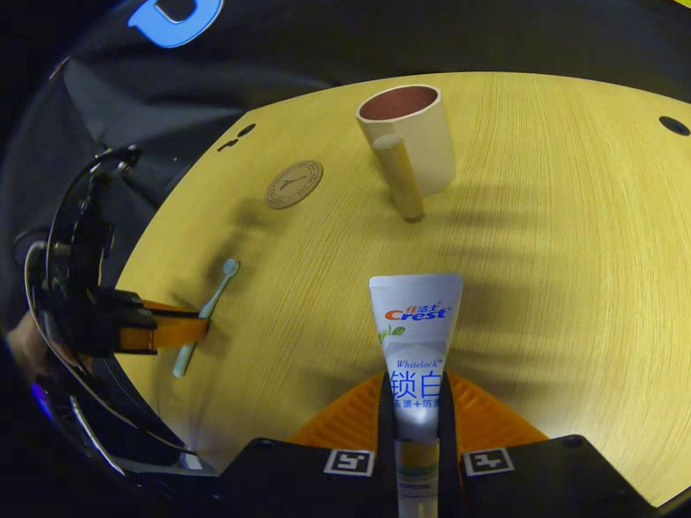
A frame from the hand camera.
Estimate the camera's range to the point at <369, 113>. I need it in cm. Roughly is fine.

24 centimetres

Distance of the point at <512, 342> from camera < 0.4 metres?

Yes

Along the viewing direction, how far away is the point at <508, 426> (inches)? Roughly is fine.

3 inches

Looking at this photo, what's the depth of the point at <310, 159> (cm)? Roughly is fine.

40 centimetres

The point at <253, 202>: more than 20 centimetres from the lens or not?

Yes

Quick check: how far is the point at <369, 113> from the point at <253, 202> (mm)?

235 millimetres

